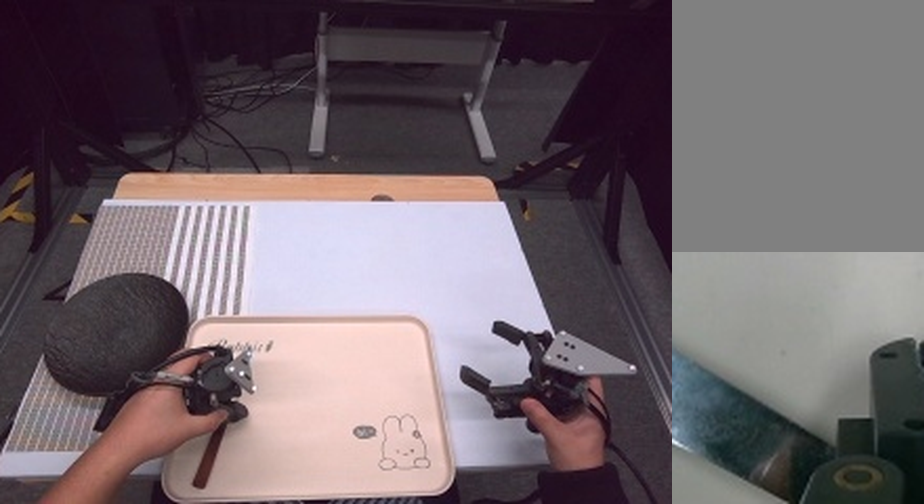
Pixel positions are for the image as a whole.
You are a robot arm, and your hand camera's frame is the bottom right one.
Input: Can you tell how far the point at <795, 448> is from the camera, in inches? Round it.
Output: About 4 inches
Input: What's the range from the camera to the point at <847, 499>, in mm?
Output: About 70 millimetres
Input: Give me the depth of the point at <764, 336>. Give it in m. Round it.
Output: About 0.11 metres
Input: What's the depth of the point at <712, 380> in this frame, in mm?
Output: About 111 millimetres
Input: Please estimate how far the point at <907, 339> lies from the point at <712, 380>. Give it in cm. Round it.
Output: About 4 centimetres
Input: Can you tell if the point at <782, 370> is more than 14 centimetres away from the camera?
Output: No
